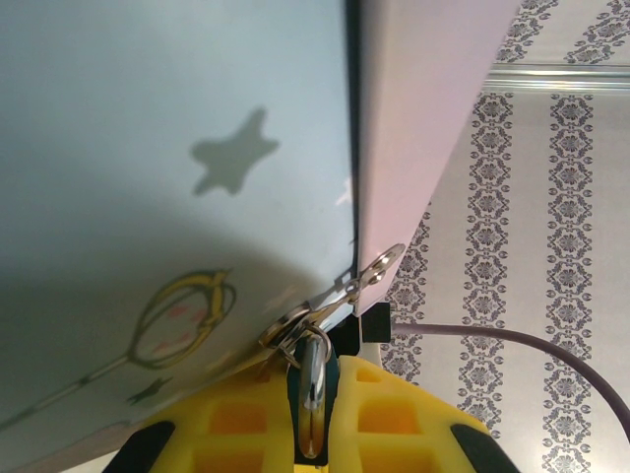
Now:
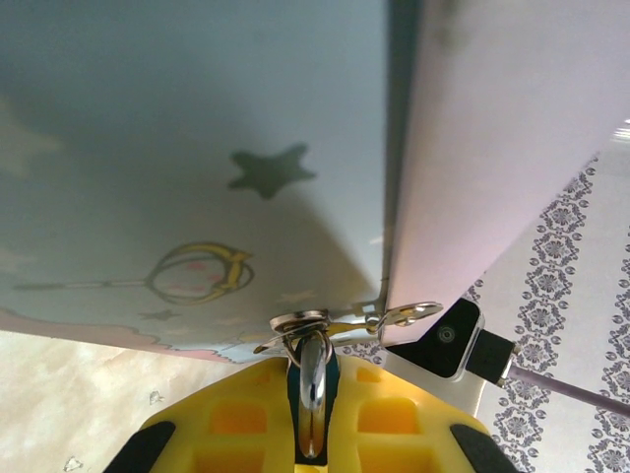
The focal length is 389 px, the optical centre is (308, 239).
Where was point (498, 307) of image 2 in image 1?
[445, 267]
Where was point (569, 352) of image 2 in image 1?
[514, 297]
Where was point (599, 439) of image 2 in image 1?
[552, 371]
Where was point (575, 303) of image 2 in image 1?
[513, 250]
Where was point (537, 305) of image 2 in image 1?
[481, 259]
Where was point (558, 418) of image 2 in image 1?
[514, 359]
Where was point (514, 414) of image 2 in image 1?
[475, 365]
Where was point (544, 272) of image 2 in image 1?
[482, 227]
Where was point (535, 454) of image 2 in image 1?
[499, 398]
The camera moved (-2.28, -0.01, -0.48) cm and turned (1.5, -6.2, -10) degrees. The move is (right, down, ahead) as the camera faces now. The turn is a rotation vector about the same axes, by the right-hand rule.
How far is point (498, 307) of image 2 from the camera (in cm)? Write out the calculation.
Match in image 1: (445, 267)
Lens distortion: small
Corrected for the turn = (445, 267) rotated by (-1.5, 6.2, 10) degrees = (486, 307)
Parallax in x = 486 - 498 = -12 px
Pixels from centre = 486 - 308 = 178 px
Depth = (focal length × move right - pixels from centre × move ahead) / parallax = (389 × (-2.28) - 178 × (-0.48)) / (-12) = (-886.92 - (-85.44)) / (-12) = -801.48 / (-12) = 66.8 cm
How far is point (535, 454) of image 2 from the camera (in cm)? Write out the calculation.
Match in image 1: (499, 398)
Lens distortion: small
Corrected for the turn = (499, 398) rotated by (-1.5, 6.2, 10) degrees = (522, 457)
Parallax in x = 522 - 535 = -13 px
Pixels from centre = 522 - 308 = 214 px
Depth = (focal length × move right - pixels from centre × move ahead) / parallax = (389 × (-2.28) - 214 × (-0.48)) / (-13) = (-886.92 - (-102.72)) / (-13) = -784.2 / (-13) = 60.3 cm
